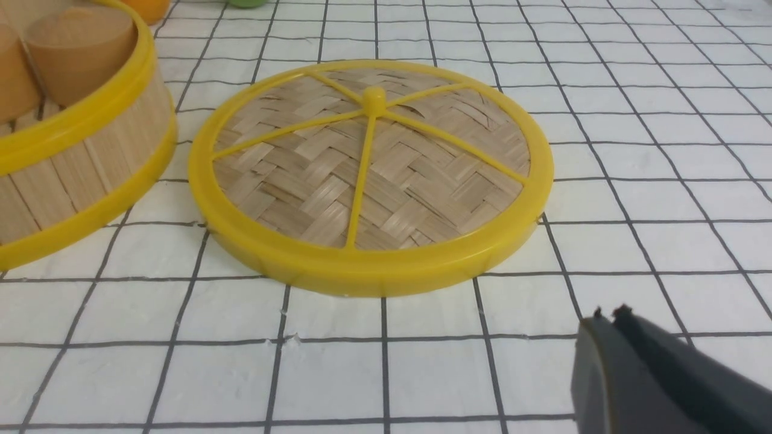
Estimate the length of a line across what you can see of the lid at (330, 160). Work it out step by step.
True span ≈ 20.5 cm
Edge pixels: (210, 170), (546, 144)
Apparent span = √((546 − 210)² + (170 − 144)²) = 337 px
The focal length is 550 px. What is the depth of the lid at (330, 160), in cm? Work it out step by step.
Distance from the camera = focal length × true span ÷ apparent span = 550 × 20.5 ÷ 337 = 33.5 cm
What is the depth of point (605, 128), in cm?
38.7
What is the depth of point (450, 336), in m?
0.256
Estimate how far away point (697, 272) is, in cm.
28.8
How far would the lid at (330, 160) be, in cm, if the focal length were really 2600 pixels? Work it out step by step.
Distance from the camera = focal length × true span ÷ apparent span = 2600 × 20.5 ÷ 337 = 158.2 cm
